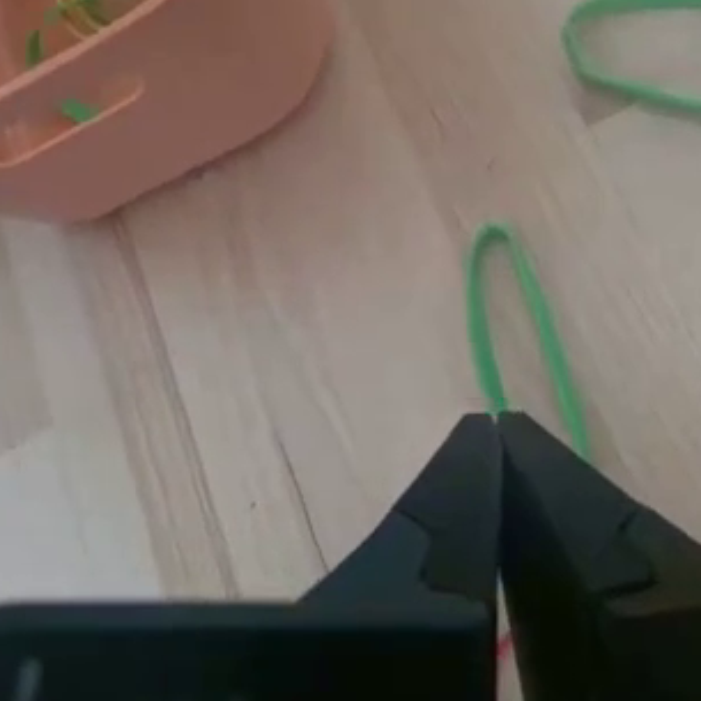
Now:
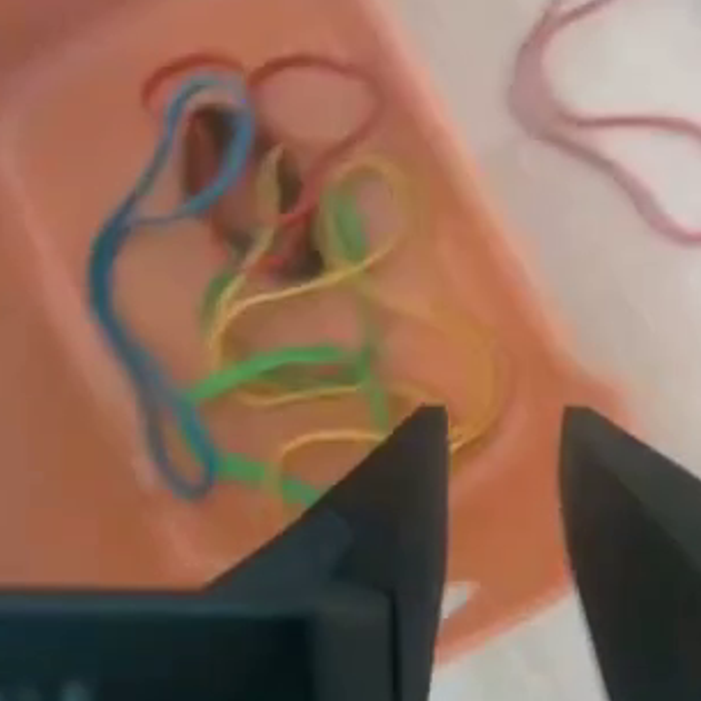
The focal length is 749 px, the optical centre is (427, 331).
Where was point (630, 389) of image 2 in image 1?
[425, 40]
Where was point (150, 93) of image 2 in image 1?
out of view
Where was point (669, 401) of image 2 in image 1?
[461, 51]
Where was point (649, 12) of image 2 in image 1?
out of view
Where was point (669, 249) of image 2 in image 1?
out of view
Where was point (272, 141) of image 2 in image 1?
out of view
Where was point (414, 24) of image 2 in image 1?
out of view
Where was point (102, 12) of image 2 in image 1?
out of view
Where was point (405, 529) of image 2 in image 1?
on the gripper
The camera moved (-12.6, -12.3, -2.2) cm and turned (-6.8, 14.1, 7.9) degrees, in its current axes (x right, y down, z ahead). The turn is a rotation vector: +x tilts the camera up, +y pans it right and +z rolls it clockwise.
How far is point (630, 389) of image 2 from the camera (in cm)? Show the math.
Match in image 1: (425, 40)
Lens distortion: small
With the camera's turn undone = (425, 40) rotated by (6.8, -14.1, -7.9) degrees = (180, -65)
Disparity in y = -65 − 389 = -454 px
Pixels from centre = -65 − 331 = -396 px
Depth = (focal length × move down − pixels from centre × move ahead) ÷ disparity = (749 × (-12.3) − (-396) × (-2.2)) ÷ (-454) = (-9212.7 − 871.2) ÷ (-454) = -10083.9 ÷ (-454) = 22.2 cm
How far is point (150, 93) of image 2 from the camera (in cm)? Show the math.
Match in image 1: out of view, so can't triangulate
Depth ≈ 22.4 cm
